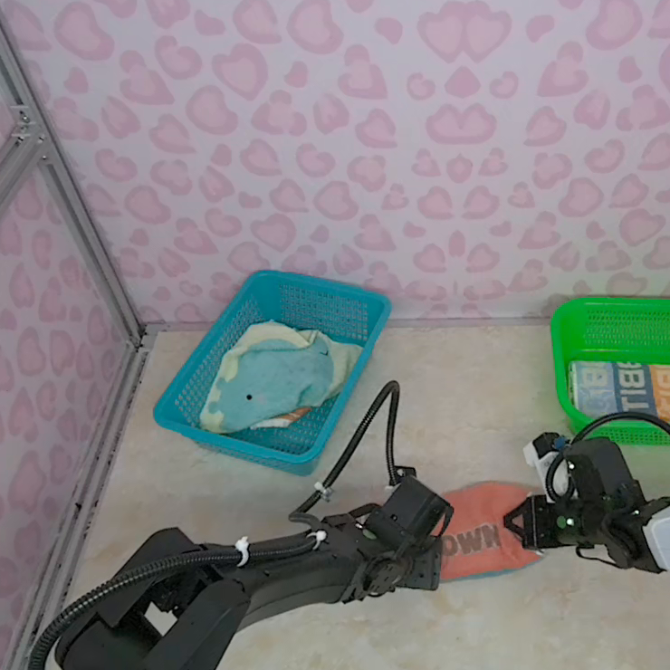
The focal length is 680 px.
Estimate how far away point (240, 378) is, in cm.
109.7
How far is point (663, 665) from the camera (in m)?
0.85
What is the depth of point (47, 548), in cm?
100.8
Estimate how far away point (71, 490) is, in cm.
107.0
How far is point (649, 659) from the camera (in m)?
0.86
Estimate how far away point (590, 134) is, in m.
0.99
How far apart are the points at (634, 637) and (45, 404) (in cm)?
90.3
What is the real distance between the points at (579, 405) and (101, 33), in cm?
85.3
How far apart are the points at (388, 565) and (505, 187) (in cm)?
64.4
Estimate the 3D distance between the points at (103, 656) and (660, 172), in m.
0.96
